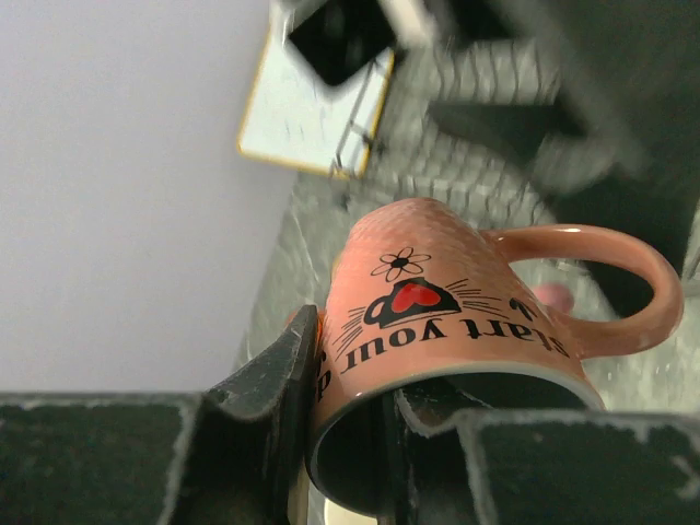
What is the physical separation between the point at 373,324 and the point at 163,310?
0.688m

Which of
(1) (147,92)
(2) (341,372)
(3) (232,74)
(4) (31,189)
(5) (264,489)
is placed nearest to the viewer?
(5) (264,489)

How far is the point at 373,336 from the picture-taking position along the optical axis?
95mm

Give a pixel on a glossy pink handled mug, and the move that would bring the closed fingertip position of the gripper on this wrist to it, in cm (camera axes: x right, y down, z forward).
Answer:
(459, 289), offset (2.5, -1.3, -4.9)

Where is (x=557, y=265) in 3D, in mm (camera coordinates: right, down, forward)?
(210, 0, 430)

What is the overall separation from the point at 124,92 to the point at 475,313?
65.3cm

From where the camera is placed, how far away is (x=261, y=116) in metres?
0.671

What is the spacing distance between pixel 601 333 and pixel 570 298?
251mm

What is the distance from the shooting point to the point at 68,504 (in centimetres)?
2.9

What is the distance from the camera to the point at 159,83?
615 millimetres

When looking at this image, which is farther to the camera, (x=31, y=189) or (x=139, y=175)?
(x=139, y=175)

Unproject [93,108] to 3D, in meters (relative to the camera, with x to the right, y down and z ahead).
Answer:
(-0.345, -0.211, 0.572)

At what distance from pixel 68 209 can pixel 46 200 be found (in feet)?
0.089

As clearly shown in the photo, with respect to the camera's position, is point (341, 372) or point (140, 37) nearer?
point (341, 372)

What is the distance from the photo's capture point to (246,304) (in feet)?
2.646

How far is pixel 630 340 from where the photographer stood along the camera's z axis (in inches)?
4.35

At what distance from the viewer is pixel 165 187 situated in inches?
25.93

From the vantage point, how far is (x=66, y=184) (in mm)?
575
